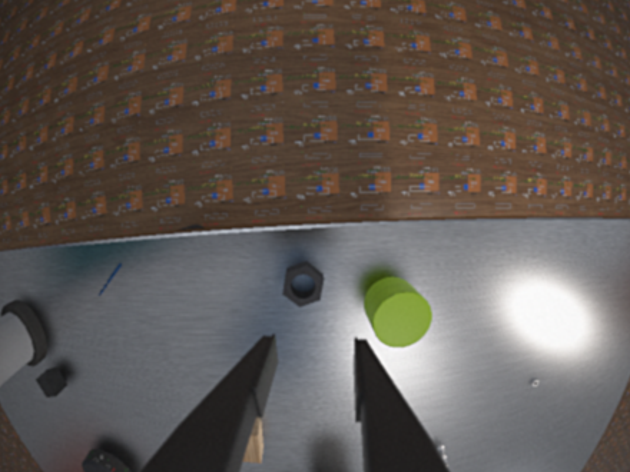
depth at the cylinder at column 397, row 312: 0.227 metres.
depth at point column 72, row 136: 0.927 metres.
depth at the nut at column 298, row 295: 0.254 metres.
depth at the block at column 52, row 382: 0.257 metres.
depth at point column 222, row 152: 0.963 metres.
